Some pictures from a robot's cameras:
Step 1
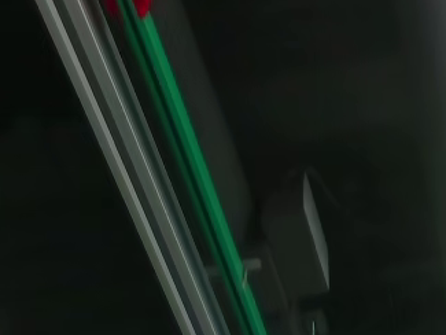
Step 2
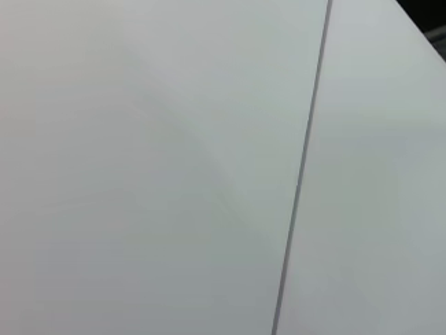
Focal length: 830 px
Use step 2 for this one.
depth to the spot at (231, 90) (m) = 0.7
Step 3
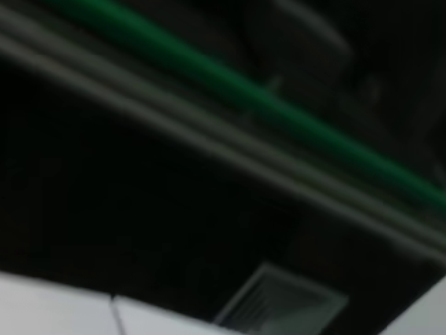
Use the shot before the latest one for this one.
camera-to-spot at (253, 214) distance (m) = 0.7
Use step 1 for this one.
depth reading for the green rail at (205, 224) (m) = 2.3
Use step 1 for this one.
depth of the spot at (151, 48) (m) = 2.0
